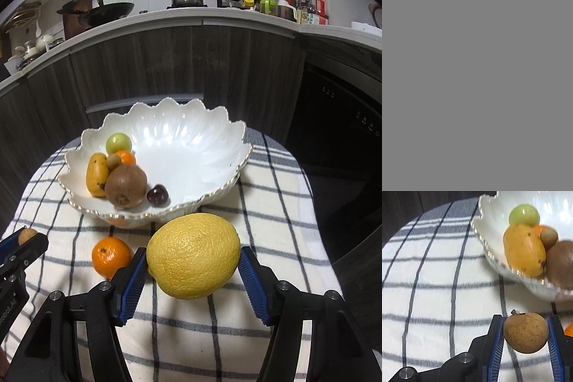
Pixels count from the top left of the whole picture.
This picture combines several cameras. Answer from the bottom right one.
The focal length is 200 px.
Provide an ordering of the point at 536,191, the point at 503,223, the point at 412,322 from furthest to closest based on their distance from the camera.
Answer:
the point at 536,191 → the point at 503,223 → the point at 412,322

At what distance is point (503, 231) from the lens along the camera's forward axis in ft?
0.952

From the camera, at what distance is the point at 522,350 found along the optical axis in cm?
11.1

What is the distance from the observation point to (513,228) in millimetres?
236

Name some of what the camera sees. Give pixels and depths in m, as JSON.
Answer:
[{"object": "small brown longan", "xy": [526, 333], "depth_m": 0.106}, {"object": "cloth", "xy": [414, 296], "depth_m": 0.267}]

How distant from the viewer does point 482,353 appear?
85 mm

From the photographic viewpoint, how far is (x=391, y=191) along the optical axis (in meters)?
0.812

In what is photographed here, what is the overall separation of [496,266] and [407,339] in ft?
0.451

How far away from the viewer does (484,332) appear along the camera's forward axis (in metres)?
0.219

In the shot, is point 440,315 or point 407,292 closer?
point 440,315

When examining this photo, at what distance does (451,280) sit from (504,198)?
0.521 feet

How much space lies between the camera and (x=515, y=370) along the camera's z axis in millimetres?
186

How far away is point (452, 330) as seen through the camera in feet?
0.742

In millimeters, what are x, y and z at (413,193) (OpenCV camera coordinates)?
(-312, -409, 811)

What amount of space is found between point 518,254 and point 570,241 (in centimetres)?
6.5

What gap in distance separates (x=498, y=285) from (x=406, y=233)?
0.230 metres

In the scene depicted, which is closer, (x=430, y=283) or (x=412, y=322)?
(x=412, y=322)

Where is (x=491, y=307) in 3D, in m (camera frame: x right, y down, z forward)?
(0.017, 0.025, 0.239)
